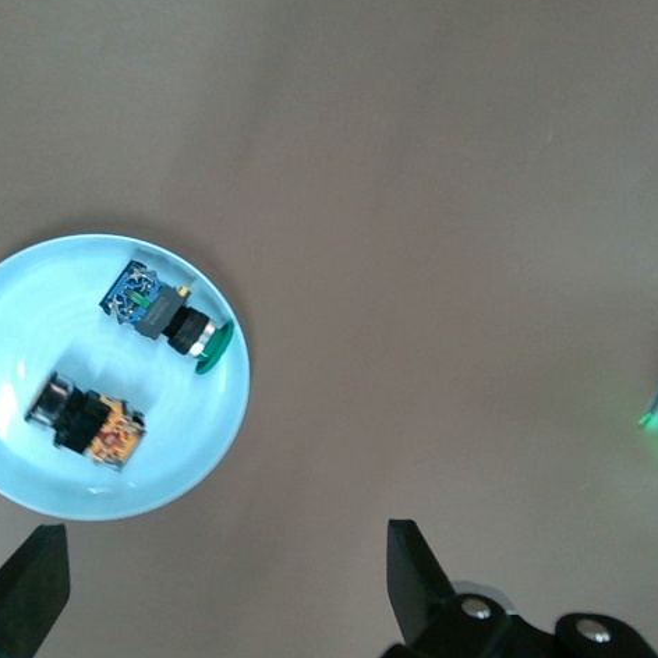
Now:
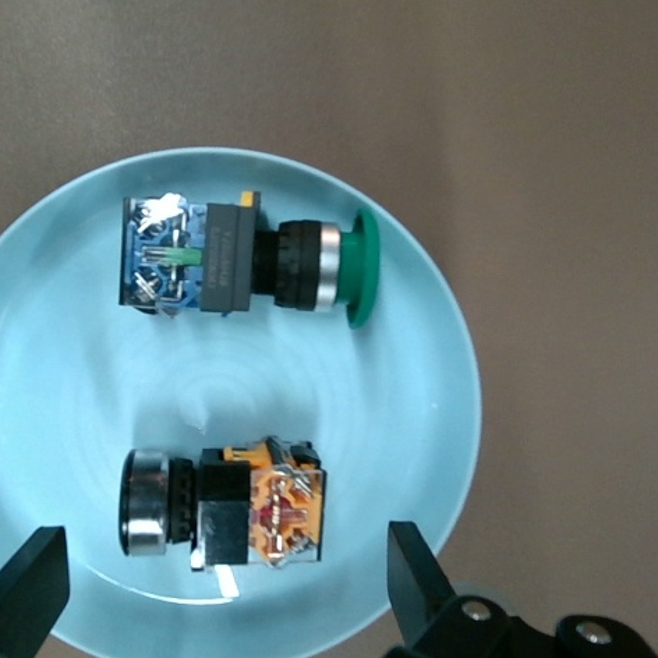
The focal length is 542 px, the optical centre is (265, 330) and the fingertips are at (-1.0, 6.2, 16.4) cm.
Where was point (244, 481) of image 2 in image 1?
[104, 415]
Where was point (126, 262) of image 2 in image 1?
[113, 288]
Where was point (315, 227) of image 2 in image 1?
[206, 320]
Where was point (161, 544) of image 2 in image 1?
[46, 426]
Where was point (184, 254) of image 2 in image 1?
[141, 300]
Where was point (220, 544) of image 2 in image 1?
[76, 439]
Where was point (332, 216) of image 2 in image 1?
[215, 317]
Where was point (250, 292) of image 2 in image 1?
[161, 332]
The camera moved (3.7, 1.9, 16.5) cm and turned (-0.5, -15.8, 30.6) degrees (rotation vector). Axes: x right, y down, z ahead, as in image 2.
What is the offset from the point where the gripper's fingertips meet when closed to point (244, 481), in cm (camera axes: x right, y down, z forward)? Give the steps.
Same point in image 1: (104, 415)
Lens distortion: small
Corrected for the turn = (104, 415) rotated by (0.5, 15.8, -30.6) degrees = (313, 437)
Shift in x = 313 − 244 = 69 px
Pixels from centre = 313 − 265 = 48 px
Depth = (focal length × move right − pixels from centre × move ahead) / shift = (542 × 3.7 − 48 × 16.5) / 69 = (2005.4 − 792) / 69 = 1213.4 / 69 = 17.6 cm
Right of the camera = (x − centre x) × depth / focal length = (244 − 265) × 17.6 / 542 = -0.7 cm
Down from the camera = (y − centre y) × depth / focal length = (481 − 330) × 17.6 / 542 = 4.9 cm
From the fingertips = (right, down, depth) − fingertips = (-0.7, 4.9, 17.6) − (-1.0, 6.2, 16.4) = (0.3, -1.3, 1.2) cm
Between the fingers? maybe
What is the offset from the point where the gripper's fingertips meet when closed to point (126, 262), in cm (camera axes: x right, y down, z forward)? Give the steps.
Same point in image 1: (113, 288)
Lens distortion: small
Corrected for the turn = (113, 288) rotated by (0.5, 15.8, -30.6) degrees = (258, 327)
Shift in x = 258 − 126 = 132 px
Pixels from centre = 258 − 265 = -7 px
Depth = (focal length × move right − pixels from centre × move ahead) / shift = (542 × 3.7 − (-7) × 16.5) / 132 = (2005.4 − (-115.5)) / 132 = 2120.9 / 132 = 16.1 cm
Right of the camera = (x − centre x) × depth / focal length = (126 − 265) × 16.1 / 542 = -4.1 cm
Down from the camera = (y − centre y) × depth / focal length = (262 − 330) × 16.1 / 542 = -2.0 cm
From the fingertips = (right, down, depth) − fingertips = (-4.1, -2.0, 16.1) − (-1.0, 6.2, 16.4) = (-3.1, -8.2, -0.3) cm
Between the fingers? no
